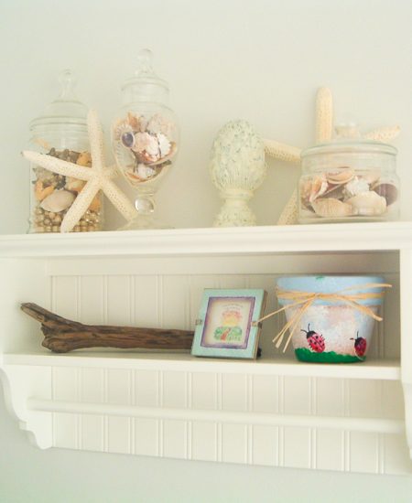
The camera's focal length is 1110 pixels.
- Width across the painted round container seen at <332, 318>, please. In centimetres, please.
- ~13 centimetres
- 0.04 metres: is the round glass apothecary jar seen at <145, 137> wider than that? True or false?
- True
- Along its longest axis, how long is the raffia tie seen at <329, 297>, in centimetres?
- ~19 centimetres
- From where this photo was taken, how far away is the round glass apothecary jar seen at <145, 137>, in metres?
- ~1.62 metres
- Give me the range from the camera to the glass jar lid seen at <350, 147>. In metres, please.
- ~1.53 metres
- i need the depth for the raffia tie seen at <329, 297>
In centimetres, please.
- ~152 centimetres
